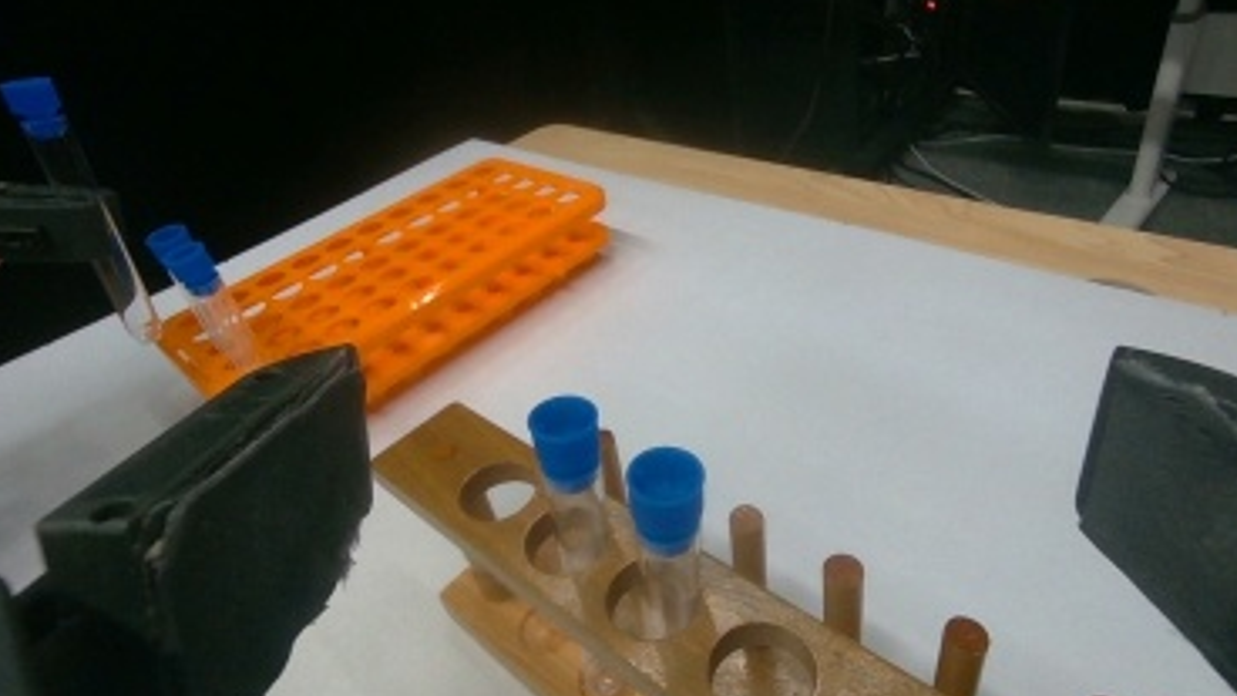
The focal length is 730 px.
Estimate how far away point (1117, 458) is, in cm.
8.0
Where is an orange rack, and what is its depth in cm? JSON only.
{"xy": [428, 274], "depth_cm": 40.0}
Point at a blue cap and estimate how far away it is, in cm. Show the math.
Location: (667, 469)
Edge pixels: (667, 448), (667, 553)
Span in the image = 553 - 448 = 105 px
Real span ≈ 2.1 cm
Depth = focal length × real span / span in the image = 730 × 2.1 / 105 = 14.6 cm
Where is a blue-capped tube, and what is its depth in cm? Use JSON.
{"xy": [31, 99], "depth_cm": 27.0}
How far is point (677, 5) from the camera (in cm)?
158.0
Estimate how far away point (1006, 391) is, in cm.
32.6
